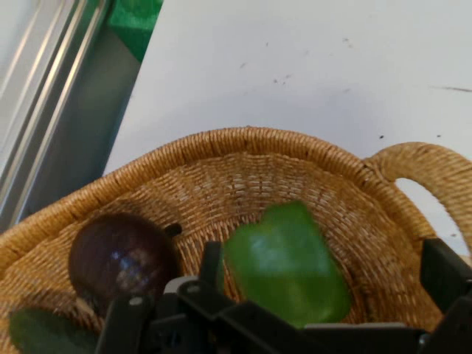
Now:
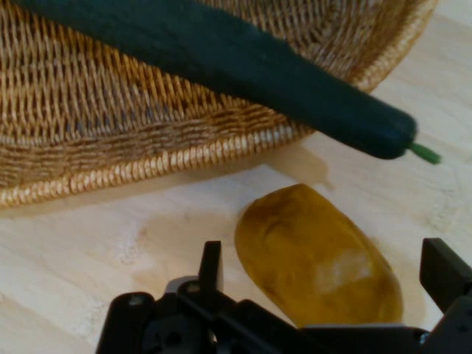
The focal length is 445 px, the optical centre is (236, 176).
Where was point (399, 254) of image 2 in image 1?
out of view
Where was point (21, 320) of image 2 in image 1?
out of view
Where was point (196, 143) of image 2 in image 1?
out of view
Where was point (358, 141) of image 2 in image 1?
out of view
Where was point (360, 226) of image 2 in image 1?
out of view
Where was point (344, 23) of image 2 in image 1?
out of view
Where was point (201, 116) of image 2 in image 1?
out of view
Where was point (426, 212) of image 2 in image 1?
out of view
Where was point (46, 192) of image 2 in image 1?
out of view
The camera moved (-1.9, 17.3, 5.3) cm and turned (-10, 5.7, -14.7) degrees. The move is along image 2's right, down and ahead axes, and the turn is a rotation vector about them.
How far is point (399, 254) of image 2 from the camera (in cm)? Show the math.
Same point in image 1: out of view, so can't triangulate
Estimated depth ≈ 24.9 cm
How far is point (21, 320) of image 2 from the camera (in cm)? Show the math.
Same point in image 1: out of view, so can't triangulate
Estimated depth ≈ 26.3 cm
